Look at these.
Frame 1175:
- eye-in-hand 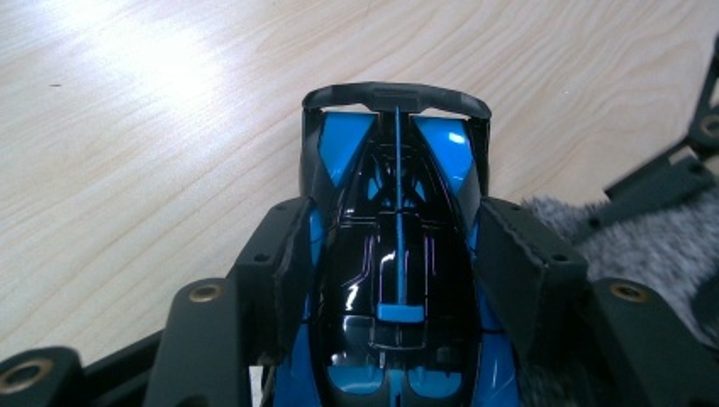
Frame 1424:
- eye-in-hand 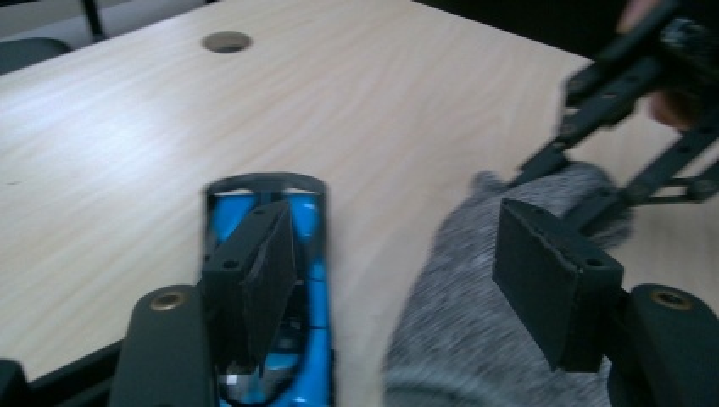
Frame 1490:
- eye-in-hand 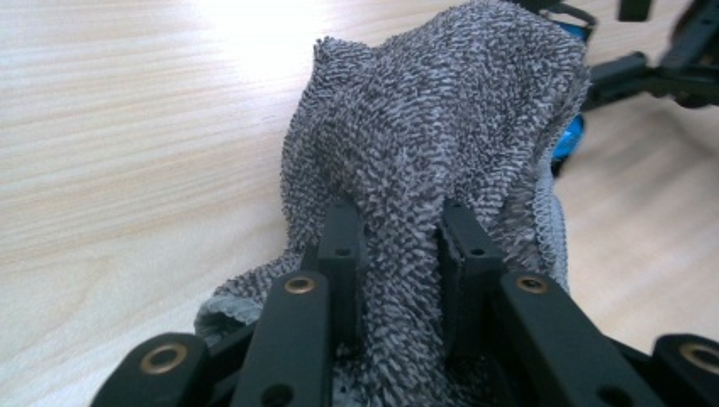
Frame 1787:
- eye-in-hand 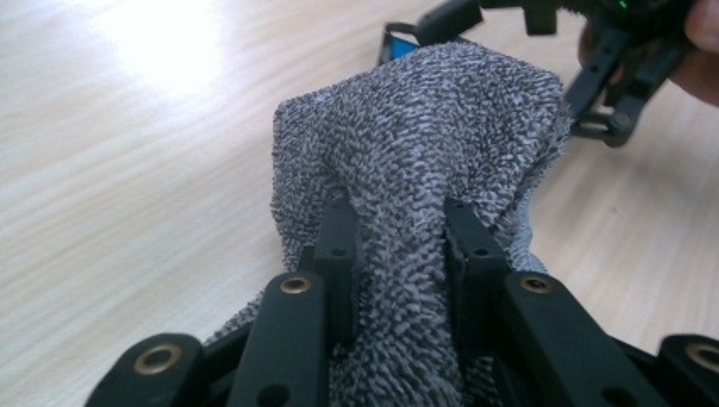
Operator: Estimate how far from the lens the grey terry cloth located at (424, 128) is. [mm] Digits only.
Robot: 85
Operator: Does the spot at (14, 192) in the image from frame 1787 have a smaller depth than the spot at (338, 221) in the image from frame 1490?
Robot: no
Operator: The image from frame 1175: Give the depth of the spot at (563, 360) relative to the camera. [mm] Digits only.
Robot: 69
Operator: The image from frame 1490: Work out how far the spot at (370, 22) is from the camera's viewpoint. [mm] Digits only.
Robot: 251
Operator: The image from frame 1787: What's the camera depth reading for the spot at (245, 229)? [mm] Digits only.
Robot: 185
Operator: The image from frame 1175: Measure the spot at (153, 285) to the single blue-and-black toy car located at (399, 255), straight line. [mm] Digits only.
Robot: 90
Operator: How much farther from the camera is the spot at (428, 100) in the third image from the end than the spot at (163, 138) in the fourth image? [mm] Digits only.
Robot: 134
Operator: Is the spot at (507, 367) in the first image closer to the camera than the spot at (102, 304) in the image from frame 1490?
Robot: yes
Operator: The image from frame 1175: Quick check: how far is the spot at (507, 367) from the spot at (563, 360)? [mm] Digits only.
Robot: 16
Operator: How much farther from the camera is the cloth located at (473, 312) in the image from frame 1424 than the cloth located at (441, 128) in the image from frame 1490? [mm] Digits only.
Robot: 55
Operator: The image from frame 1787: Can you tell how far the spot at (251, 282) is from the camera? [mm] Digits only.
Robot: 172
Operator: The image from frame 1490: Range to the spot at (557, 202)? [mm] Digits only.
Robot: 117
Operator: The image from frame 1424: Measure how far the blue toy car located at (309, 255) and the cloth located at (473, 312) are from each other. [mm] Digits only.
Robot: 83
